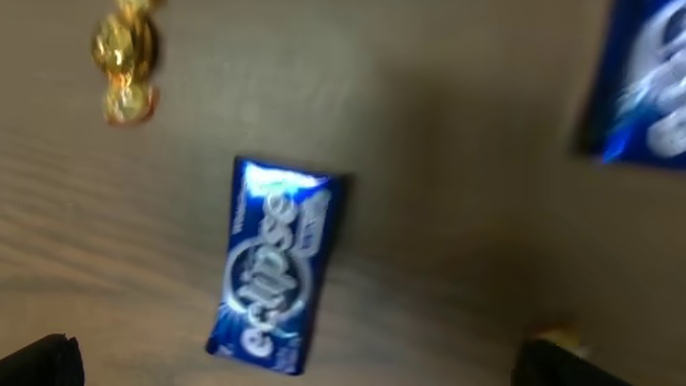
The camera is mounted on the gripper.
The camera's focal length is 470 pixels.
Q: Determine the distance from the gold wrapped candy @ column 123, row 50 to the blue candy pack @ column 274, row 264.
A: 10.9 cm.
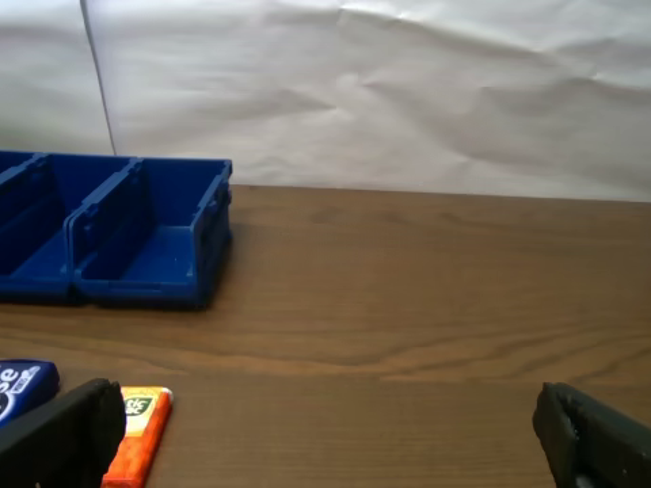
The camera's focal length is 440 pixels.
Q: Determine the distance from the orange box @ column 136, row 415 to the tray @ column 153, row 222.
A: 23.7 cm.
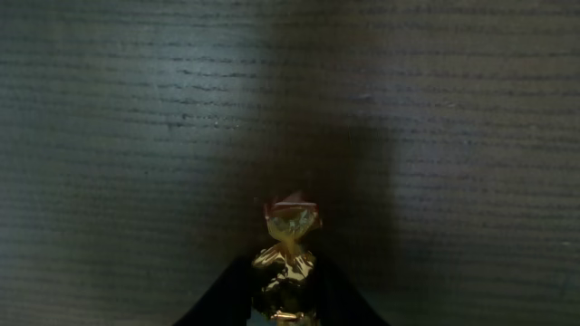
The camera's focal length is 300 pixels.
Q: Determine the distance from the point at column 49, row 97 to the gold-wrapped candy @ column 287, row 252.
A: 8.5 cm.
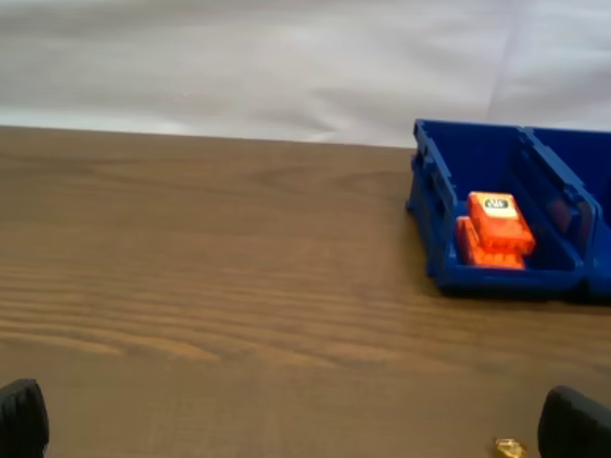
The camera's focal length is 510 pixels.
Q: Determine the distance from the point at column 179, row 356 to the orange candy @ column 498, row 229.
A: 25.2 cm.
